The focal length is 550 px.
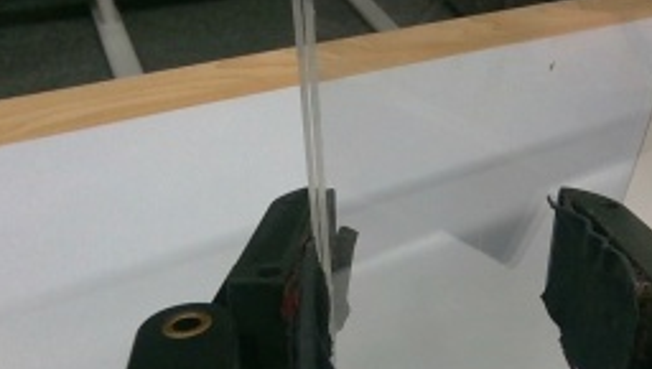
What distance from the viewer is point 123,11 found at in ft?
5.780

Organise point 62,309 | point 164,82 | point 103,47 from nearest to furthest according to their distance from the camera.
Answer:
point 62,309 → point 164,82 → point 103,47

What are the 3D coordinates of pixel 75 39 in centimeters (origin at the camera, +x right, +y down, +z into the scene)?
(-68.2, -39.7, 163.5)

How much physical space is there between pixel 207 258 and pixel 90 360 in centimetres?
6.5

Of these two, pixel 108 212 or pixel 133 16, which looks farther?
pixel 133 16

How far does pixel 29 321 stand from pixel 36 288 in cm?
1.7

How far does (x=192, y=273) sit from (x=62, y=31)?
161.8 cm

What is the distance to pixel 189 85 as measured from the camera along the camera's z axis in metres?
0.399

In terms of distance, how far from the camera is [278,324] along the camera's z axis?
0.244 ft

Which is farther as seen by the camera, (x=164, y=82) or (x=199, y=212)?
(x=164, y=82)

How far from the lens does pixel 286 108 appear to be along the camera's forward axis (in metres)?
0.359

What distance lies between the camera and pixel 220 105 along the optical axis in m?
0.358

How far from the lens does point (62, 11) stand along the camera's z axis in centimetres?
173.9

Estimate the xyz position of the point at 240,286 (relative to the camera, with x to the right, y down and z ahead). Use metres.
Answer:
(-0.011, 0.014, 0.075)

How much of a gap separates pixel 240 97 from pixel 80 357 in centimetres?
19.0

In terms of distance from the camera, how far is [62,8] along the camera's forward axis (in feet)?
5.733

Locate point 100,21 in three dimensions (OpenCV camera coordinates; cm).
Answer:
(-61.6, -44.9, 164.1)

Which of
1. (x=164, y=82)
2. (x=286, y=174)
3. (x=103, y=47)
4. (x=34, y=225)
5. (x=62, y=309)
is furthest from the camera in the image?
(x=103, y=47)

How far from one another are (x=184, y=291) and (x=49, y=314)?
0.054 m

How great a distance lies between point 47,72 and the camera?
150.5cm

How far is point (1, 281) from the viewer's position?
25.5 cm
